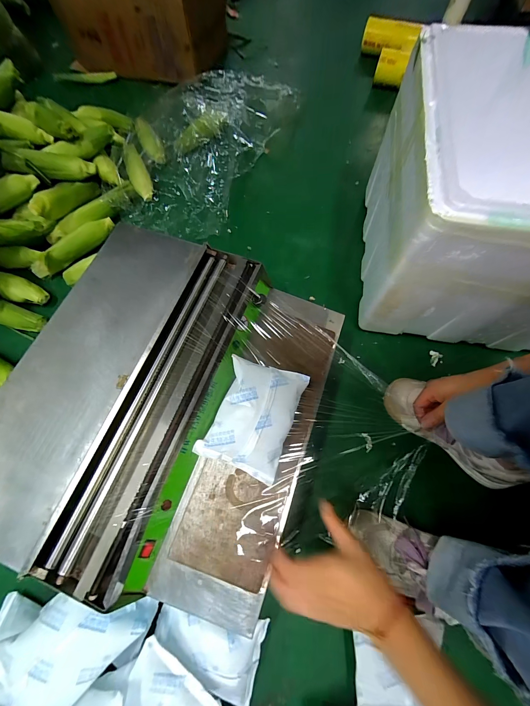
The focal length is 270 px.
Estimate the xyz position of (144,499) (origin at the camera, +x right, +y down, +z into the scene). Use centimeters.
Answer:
(-14.3, 17.3, 31.5)

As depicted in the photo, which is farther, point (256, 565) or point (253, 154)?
point (253, 154)

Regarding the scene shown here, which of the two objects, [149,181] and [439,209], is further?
[149,181]

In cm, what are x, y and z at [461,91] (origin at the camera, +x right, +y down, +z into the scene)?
(36.7, -48.9, 49.8)

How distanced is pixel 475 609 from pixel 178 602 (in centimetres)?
32.7

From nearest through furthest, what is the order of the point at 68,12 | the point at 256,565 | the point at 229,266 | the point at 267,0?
1. the point at 256,565
2. the point at 229,266
3. the point at 68,12
4. the point at 267,0

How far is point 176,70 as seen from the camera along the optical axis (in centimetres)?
93.2

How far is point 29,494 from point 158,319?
270 mm

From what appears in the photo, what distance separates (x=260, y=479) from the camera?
1.215ft

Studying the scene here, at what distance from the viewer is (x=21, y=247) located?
2.098ft

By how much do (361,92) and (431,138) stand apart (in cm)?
94.8

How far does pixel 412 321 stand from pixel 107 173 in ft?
2.813

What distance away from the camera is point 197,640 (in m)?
0.352

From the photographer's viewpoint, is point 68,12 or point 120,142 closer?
point 120,142

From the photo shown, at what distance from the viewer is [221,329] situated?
15.63 inches

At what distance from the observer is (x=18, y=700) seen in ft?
1.001

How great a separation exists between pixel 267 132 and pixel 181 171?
350 mm

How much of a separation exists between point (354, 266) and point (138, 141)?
734mm

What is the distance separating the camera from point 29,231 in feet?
1.945

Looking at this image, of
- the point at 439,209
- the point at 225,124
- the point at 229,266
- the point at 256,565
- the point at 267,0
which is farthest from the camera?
the point at 267,0

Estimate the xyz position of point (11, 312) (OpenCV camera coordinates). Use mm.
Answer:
(-538, -86, 566)

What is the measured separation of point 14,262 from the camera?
2.110 feet

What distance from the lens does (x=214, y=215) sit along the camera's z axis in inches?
28.00
